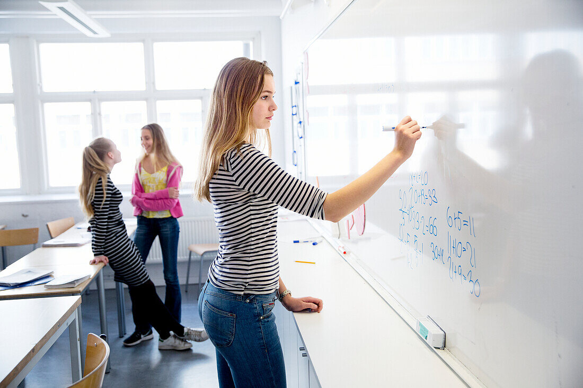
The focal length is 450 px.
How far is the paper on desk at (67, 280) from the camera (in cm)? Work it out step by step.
Opposite edges: (44, 286), (90, 275)
True span ~ 25.0 cm
Apparent span = sqrt((90 - 44)**2 + (286 - 275)**2) = 47 px
Depth = focal length * true span / apparent span = 450 * 25.0 / 47 = 239.4 cm
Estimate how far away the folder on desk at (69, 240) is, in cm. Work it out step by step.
Opposite edges: (42, 245), (91, 238)
True span ~ 37.0 cm
Apparent span = sqrt((91 - 42)**2 + (245 - 238)**2) = 49 px
Depth = focal length * true span / apparent span = 450 * 37.0 / 49 = 339.8 cm
